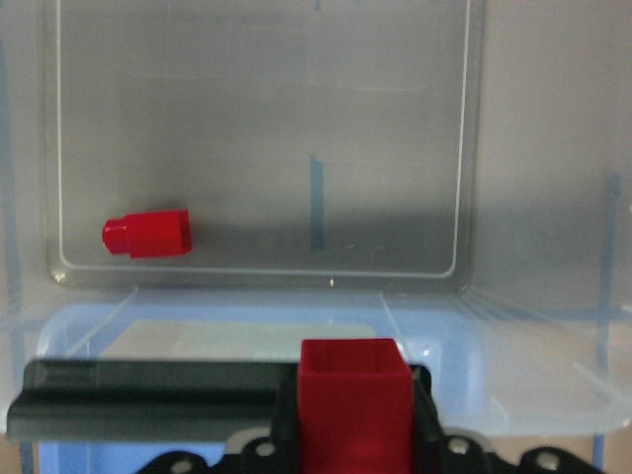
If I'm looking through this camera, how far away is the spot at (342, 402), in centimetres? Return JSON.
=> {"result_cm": 12.9}
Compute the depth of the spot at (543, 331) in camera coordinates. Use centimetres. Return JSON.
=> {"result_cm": 26.9}
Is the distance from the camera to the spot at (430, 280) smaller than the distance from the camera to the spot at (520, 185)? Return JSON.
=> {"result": false}
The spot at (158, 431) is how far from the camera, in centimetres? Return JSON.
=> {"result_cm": 19.0}
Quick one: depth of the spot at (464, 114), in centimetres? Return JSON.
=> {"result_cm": 35.4}
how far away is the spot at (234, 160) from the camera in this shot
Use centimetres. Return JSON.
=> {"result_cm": 34.8}
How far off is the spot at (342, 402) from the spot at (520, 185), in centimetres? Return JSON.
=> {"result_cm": 24.1}
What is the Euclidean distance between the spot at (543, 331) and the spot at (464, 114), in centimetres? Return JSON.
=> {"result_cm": 17.4}
